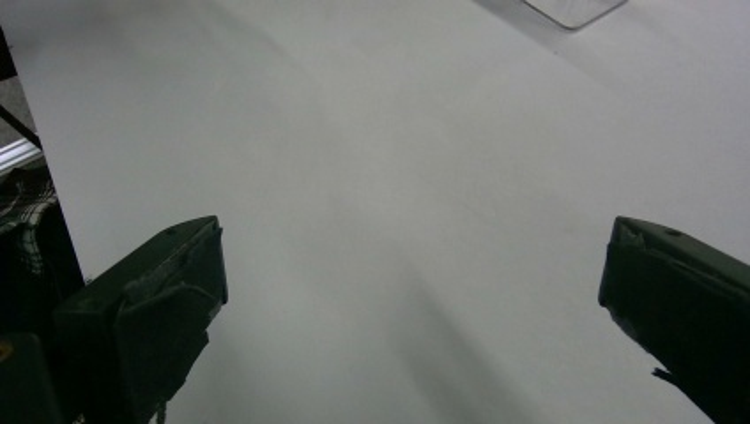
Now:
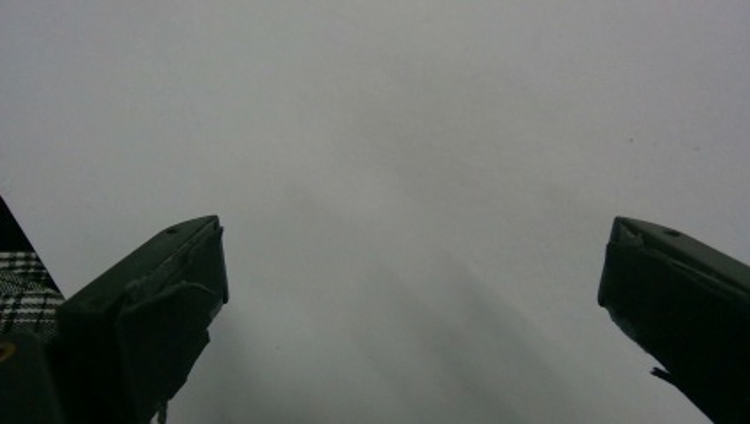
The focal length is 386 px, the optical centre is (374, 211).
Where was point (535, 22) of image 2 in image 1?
hidden
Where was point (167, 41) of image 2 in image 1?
[292, 216]
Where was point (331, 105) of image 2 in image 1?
[463, 323]
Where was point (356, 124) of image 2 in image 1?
[490, 354]
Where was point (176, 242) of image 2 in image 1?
on the gripper
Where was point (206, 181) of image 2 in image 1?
[325, 401]
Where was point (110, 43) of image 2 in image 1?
[236, 210]
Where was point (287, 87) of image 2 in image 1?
[415, 293]
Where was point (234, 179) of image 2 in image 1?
[355, 404]
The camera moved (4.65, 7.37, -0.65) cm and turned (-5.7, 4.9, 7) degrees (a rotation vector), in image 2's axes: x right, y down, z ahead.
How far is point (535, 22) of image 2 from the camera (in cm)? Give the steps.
Match in image 1: hidden, so can't triangulate
Estimated depth ≈ 18.6 cm
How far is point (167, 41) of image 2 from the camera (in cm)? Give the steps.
Match in image 1: (292, 216)
Lens distortion: small
With the camera's turn undone = (292, 216) rotated by (5.7, -4.9, -7) degrees = (255, 190)
Disparity in y = 190 - 41 = 149 px
Pixels from centre = 190 - 211 = -21 px
Depth = (focal length · move down - pixels from centre · move ahead) / disparity = (386 · 7.37 - (-21) · (-0.65)) / 149 = (2844.82 - 13.65) / 149 = 2831.17 / 149 = 19.0 cm
